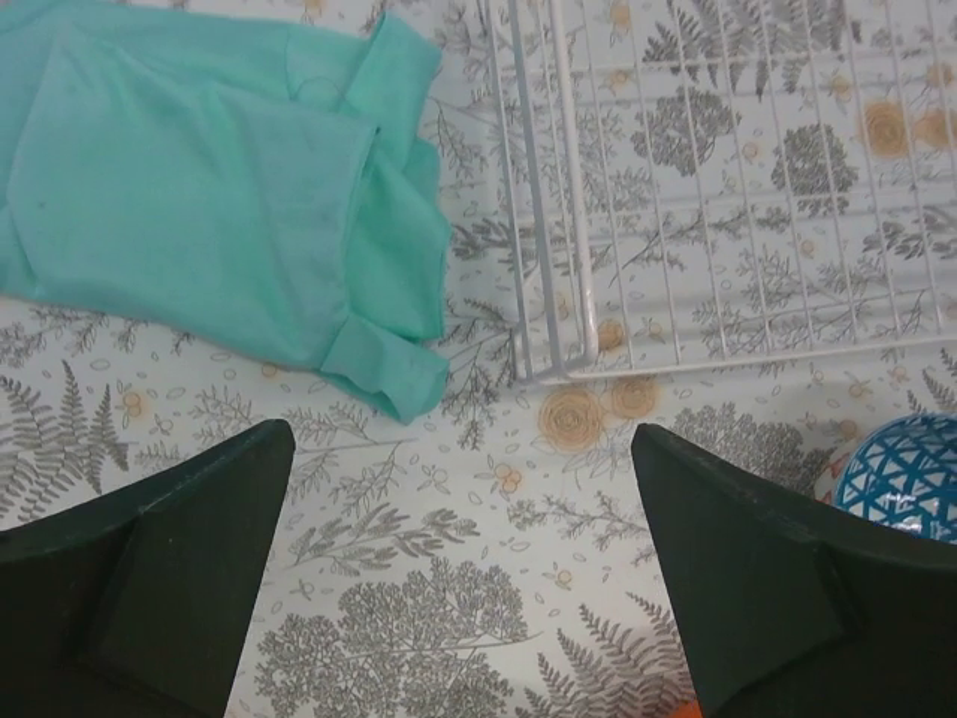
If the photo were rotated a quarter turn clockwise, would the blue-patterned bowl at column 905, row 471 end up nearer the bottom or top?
bottom

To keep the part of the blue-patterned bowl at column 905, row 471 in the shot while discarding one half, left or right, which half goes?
left

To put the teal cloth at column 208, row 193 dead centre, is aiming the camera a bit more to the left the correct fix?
yes

